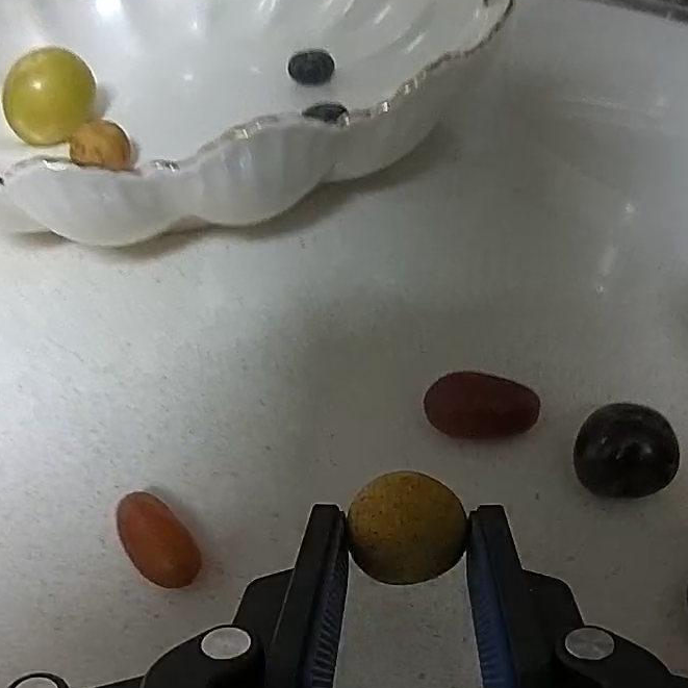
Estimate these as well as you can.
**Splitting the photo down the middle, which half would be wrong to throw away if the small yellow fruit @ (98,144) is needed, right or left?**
Left.

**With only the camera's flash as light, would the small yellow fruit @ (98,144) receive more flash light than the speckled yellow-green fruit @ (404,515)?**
No.

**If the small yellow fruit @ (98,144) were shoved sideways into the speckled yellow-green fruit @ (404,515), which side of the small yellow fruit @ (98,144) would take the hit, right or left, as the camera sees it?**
Right.

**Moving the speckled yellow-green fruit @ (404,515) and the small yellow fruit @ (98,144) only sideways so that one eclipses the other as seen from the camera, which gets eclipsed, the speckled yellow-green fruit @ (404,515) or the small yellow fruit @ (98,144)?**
The small yellow fruit.

